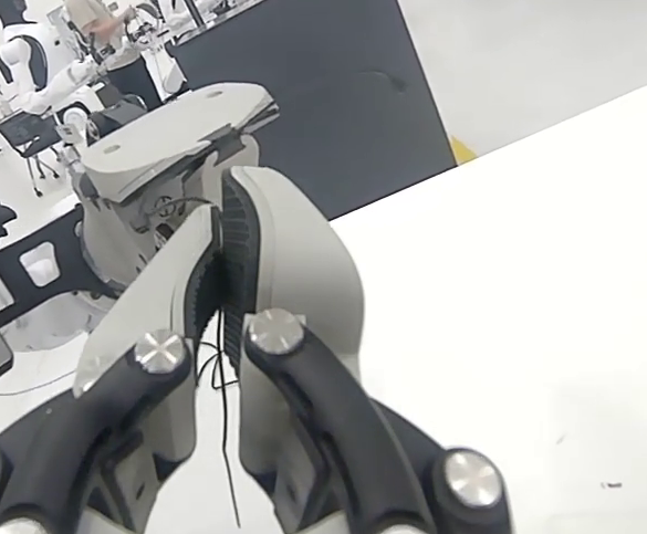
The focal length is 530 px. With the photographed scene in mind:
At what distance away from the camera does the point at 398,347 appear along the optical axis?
55.7 centimetres

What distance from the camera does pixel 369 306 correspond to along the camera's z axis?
0.62 meters

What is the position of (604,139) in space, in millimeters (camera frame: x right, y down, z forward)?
(342, -156, 709)

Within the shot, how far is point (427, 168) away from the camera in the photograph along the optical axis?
2.08 meters

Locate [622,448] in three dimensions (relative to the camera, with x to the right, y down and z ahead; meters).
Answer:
(0.199, 0.120, 0.411)

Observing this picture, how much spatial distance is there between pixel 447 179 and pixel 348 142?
48.66 inches

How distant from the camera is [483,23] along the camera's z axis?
3.52m

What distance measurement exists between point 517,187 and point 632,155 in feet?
0.39

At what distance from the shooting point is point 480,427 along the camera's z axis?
18.10 inches

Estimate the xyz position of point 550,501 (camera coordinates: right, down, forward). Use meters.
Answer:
(0.148, 0.153, 0.398)

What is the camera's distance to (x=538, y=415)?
452 millimetres

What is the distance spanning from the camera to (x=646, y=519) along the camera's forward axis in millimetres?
371

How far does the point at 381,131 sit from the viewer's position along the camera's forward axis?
196.4 centimetres

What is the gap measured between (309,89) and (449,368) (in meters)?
1.50

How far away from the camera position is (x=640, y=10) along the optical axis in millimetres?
2693

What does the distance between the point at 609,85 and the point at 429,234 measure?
6.499 ft
